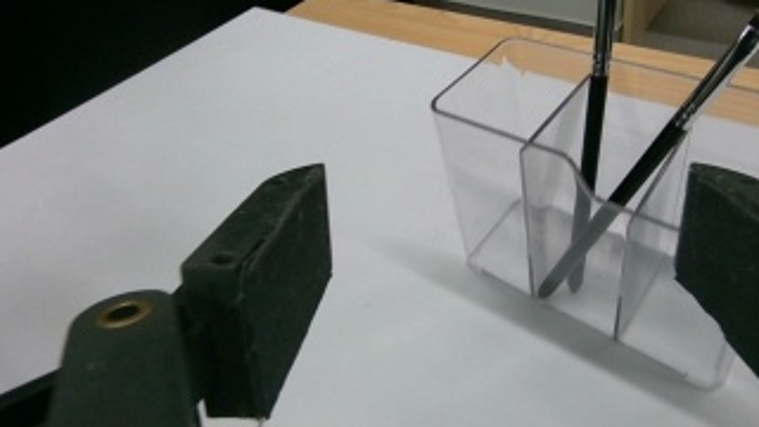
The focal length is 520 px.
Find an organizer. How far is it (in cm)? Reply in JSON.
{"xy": [511, 110], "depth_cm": 23.9}
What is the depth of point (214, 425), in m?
0.221
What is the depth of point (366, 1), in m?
0.589
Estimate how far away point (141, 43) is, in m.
1.193
